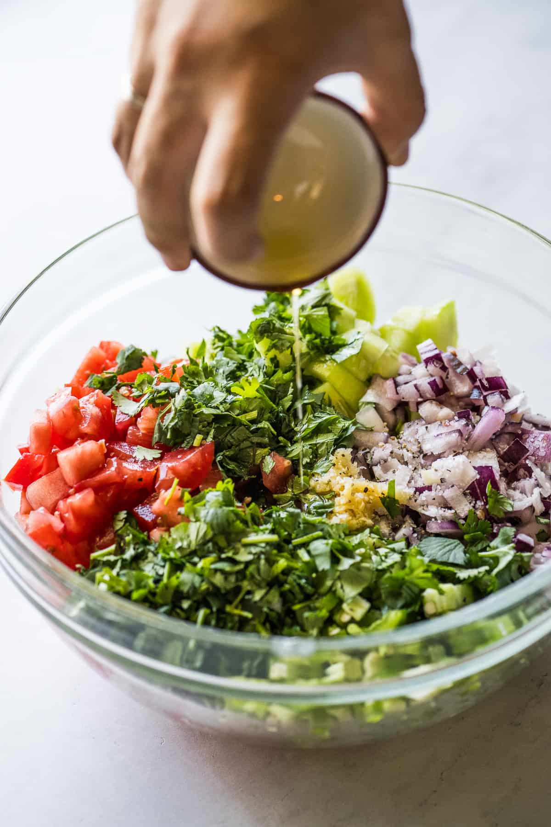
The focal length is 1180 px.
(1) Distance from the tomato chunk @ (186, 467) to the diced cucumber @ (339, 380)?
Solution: 9.4 cm
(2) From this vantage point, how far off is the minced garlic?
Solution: 47.8 cm
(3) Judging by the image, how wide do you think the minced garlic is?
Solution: 3.0 cm
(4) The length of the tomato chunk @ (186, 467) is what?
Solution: 2.6 cm
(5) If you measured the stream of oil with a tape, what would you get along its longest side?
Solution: 7.7 cm
